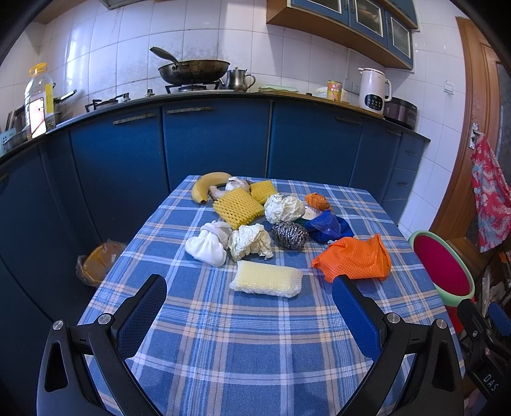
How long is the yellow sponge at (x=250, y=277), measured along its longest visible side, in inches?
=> 3.3
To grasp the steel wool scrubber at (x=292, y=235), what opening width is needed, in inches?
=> 1.6
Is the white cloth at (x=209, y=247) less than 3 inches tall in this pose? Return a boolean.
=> True
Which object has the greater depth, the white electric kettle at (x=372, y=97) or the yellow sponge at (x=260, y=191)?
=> white electric kettle
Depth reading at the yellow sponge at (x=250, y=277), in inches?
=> 9.2
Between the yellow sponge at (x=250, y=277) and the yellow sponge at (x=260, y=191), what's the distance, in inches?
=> 10.0
